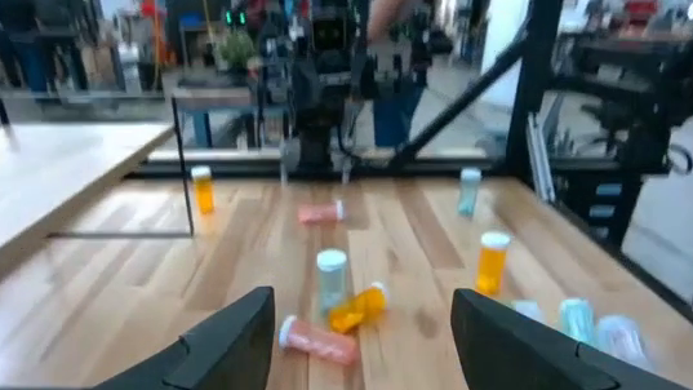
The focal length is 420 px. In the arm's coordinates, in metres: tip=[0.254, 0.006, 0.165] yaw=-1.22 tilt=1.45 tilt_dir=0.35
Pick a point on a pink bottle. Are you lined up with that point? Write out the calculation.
Pink bottle: at (320, 338)
Spot straight below the gripper: below the image
Offset right in the image ≈ -0.023 m
Offset up in the image ≈ 0.190 m
Image right, in the arm's axes = (cos(yaw), sin(yaw)) = (cos(-1.22), sin(-1.22)) = (0.344, -0.939)
Image up, in the arm's axes = (-sin(yaw), cos(yaw)) = (0.939, 0.344)
Move = offset right × image right + offset up × image up = -0.023 × (0.344, -0.939) + 0.190 × (0.939, 0.344) = (0.170, 0.087) m
Target = tip + move = (0.254, 0.006) + (0.170, 0.087) = (0.424, 0.093) m
Length of the move = √(0.170² + 0.087²) = 0.191 m
Lined up (within 0.02 m)? 0.191 ≥ 0.02, so no
